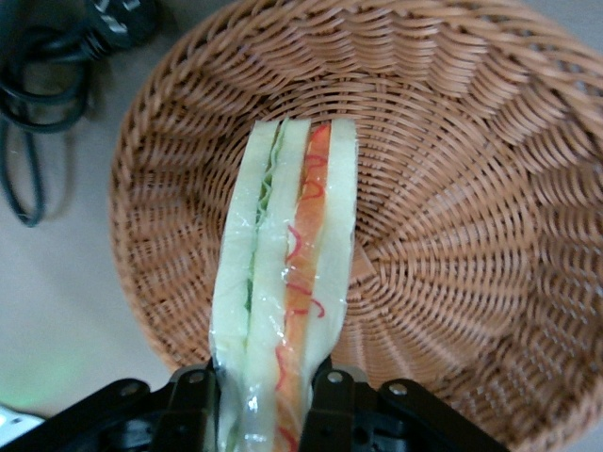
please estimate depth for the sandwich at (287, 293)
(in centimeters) It's 13.4 cm away.
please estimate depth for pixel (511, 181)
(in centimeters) It's 19.4 cm away.
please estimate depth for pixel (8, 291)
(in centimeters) It's 37.3 cm away.
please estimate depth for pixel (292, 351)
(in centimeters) It's 12.6 cm away.
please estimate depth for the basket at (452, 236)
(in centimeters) It's 20.8 cm away.
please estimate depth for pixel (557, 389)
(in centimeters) It's 19.5 cm away.
